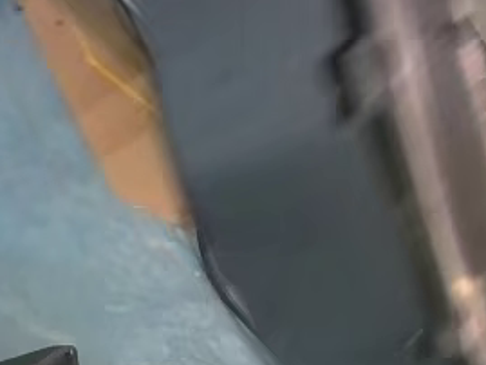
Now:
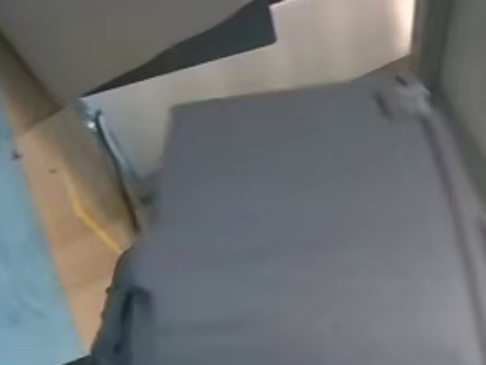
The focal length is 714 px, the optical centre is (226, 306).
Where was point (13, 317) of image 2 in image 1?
[40, 163]
